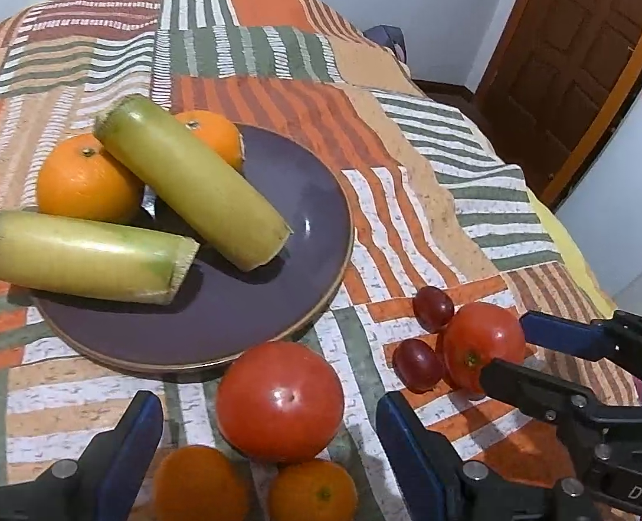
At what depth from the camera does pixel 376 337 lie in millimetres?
179

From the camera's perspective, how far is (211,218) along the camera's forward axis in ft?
0.541

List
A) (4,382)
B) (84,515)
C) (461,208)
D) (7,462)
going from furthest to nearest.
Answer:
(461,208), (4,382), (7,462), (84,515)

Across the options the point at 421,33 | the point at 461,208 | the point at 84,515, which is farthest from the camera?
the point at 421,33

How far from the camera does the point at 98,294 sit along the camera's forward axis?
145 mm

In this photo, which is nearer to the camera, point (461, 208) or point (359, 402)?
point (359, 402)

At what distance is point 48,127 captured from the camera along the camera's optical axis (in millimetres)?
238

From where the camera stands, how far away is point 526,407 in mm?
121

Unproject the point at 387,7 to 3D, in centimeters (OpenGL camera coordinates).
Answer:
(34.1, 115.4, -134.2)

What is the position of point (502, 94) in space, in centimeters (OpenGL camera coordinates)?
(106.1, 97.0, -174.1)

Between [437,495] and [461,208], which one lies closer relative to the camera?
[437,495]

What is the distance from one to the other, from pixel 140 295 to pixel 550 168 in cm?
201.9

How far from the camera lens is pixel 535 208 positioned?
35.5cm

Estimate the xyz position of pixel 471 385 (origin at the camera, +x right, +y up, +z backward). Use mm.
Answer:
(77, -60, -162)

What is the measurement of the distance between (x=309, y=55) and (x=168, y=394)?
1.354 feet

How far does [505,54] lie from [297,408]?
2223 millimetres

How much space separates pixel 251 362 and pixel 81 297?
10.3 cm

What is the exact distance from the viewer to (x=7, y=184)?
0.643ft

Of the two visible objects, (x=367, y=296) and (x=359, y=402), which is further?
(x=367, y=296)

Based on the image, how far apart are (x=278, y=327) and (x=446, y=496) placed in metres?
0.109

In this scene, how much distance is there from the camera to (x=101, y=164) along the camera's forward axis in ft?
0.522

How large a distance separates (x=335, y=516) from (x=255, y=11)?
567 mm

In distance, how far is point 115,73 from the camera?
0.299 m
